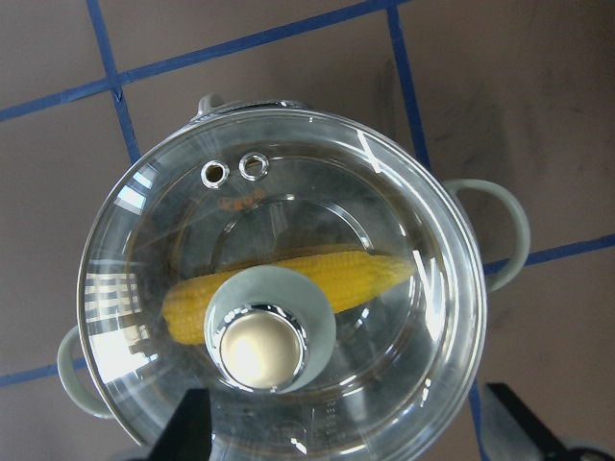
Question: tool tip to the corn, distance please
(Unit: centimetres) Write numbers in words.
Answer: fifteen centimetres

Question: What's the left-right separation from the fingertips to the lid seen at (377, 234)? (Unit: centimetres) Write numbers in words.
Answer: right: four centimetres

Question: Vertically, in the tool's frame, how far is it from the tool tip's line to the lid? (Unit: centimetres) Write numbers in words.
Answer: up: four centimetres

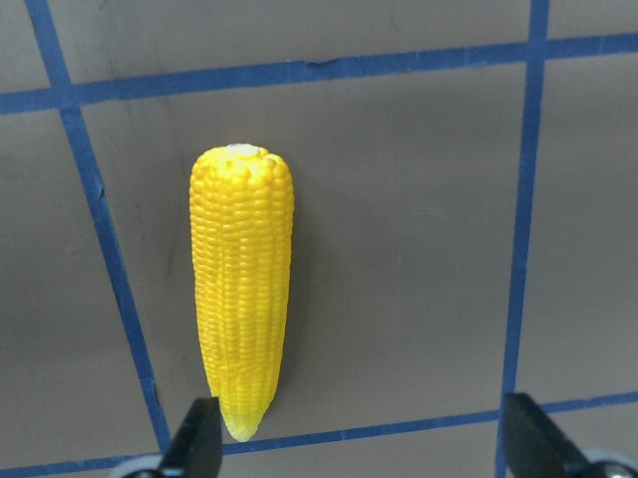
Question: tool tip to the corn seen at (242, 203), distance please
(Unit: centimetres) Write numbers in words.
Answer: ten centimetres

